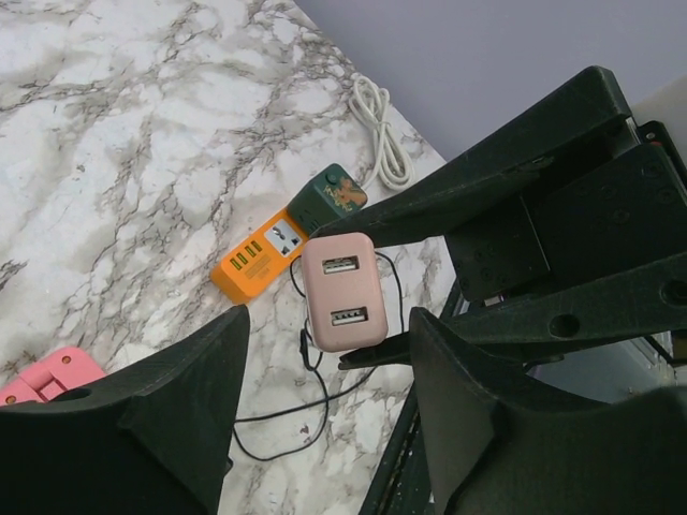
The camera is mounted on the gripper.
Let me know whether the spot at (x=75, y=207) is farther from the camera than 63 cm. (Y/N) N
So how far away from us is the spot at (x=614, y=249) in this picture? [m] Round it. 0.15 m
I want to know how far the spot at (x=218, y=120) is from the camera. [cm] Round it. 50 cm
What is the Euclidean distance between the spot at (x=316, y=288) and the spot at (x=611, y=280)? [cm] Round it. 10 cm
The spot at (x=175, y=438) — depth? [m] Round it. 0.08 m
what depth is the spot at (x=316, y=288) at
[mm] 143 mm
